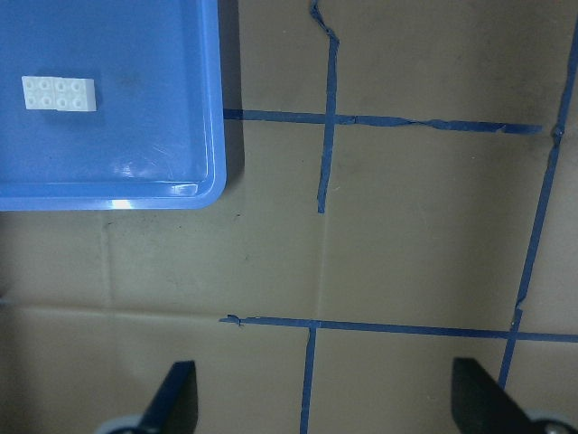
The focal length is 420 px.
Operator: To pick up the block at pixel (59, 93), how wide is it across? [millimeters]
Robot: Approximately 33 millimeters.
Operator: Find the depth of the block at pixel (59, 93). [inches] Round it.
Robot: Approximately 16 inches.
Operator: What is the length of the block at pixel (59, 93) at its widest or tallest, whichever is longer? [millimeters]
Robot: Approximately 68 millimeters.
